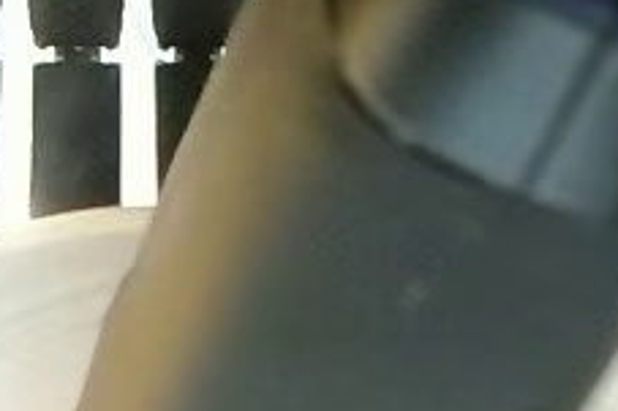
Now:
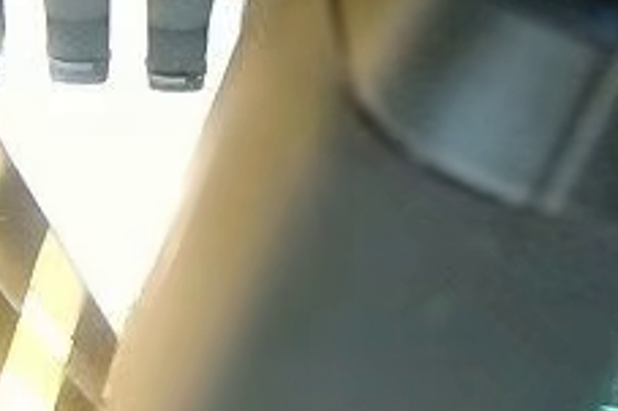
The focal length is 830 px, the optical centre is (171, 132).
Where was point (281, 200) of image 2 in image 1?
moved
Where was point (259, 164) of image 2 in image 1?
moved
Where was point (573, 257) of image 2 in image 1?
on the gripper
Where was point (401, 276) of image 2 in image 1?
on the gripper
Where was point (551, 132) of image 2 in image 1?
on the gripper
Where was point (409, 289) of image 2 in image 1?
on the gripper
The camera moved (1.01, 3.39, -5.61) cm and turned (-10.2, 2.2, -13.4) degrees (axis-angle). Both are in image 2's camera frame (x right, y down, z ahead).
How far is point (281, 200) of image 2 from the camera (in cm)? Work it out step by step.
Same point in image 1: it moved, so can't triangulate
Depth by eye ~ 6.5 cm
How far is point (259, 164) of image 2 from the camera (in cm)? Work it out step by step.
Same point in image 1: it moved, so can't triangulate
Depth by eye ~ 6.5 cm
